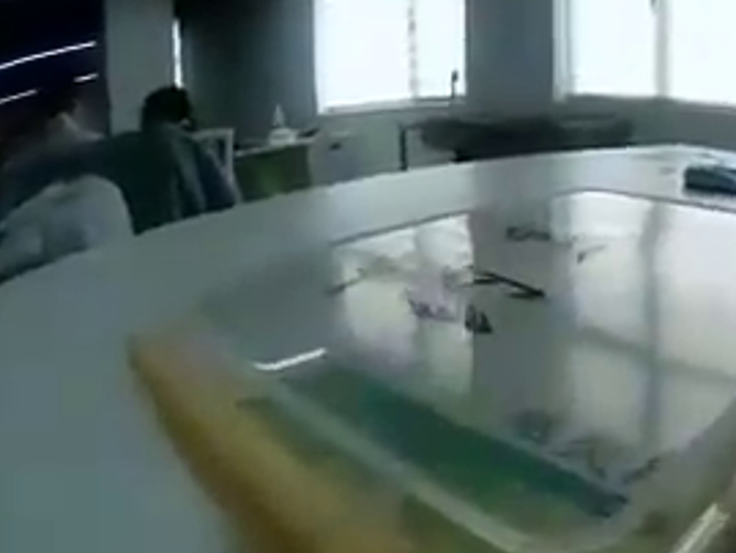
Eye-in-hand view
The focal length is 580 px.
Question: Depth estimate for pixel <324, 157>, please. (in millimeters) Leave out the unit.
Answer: 3242

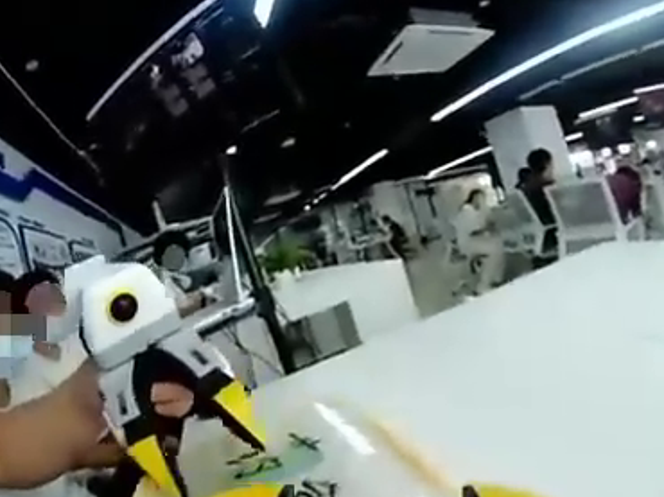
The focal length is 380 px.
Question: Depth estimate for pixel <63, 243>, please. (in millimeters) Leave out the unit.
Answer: 2715

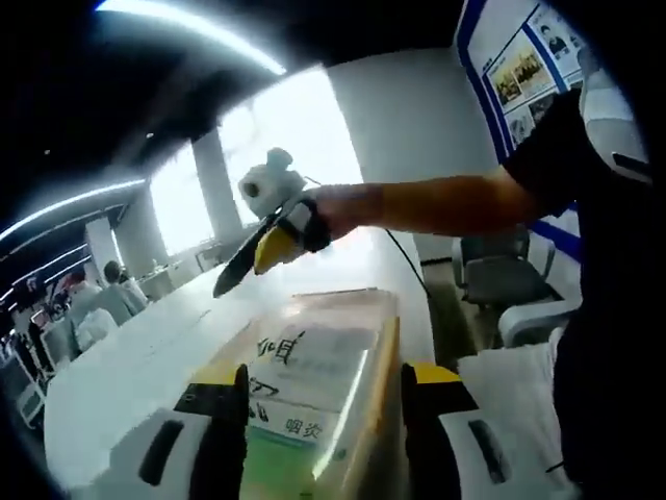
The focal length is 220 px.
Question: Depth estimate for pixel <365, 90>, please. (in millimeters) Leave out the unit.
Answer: 1706

